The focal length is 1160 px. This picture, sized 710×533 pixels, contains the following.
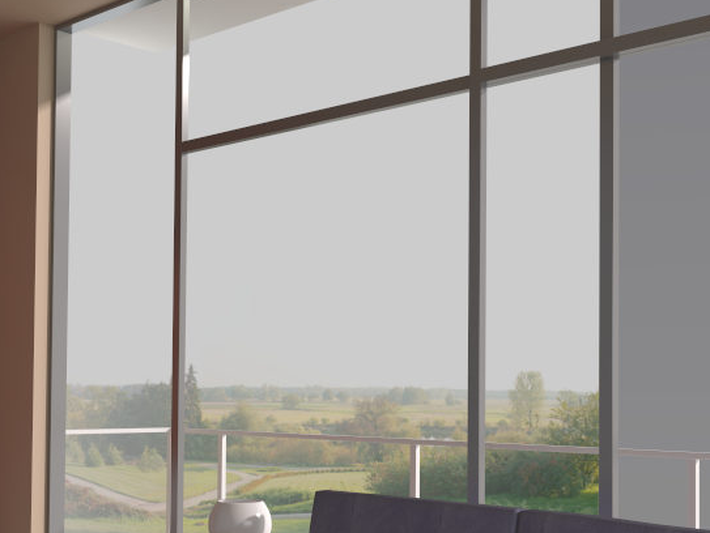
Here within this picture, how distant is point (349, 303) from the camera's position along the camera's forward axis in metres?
23.1

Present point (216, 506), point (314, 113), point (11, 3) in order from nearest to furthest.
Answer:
point (216, 506)
point (314, 113)
point (11, 3)

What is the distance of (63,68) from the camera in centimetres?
601

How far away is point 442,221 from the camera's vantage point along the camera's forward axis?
23526 millimetres

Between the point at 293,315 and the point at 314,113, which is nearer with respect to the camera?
the point at 314,113

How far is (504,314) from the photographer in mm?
23492

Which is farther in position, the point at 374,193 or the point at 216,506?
the point at 374,193

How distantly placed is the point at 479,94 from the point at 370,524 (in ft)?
5.02

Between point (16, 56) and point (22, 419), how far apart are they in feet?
6.21

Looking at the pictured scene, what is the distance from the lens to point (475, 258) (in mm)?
4049

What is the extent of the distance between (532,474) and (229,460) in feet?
20.0

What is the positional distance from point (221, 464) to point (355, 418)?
668 inches

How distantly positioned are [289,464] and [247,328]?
9.22ft

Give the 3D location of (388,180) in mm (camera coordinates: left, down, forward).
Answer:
(-677, -1702, 23476)

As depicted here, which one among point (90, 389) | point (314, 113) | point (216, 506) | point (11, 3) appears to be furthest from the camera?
point (90, 389)

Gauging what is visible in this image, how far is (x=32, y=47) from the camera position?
599 cm

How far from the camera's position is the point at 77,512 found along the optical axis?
22002 millimetres

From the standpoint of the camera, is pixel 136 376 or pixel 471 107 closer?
pixel 471 107

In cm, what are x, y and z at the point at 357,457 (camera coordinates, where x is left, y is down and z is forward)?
(-5, 380, 2281)

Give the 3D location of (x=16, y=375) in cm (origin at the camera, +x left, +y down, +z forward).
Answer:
(174, 56, 588)

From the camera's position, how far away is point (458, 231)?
23540 millimetres

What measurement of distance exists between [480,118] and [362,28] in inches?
791

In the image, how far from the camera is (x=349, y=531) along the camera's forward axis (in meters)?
3.76
